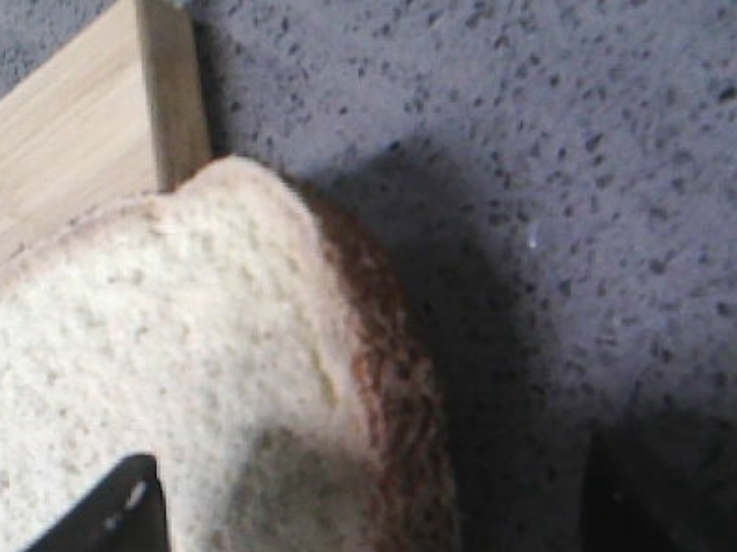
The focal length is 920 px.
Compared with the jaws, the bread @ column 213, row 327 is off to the left.
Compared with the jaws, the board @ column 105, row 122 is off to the left.
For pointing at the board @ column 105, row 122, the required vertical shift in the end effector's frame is up.
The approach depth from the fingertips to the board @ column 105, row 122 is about 10.0 cm.
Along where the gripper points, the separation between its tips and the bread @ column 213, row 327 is 3.0 cm.
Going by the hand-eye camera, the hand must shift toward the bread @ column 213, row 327 up.
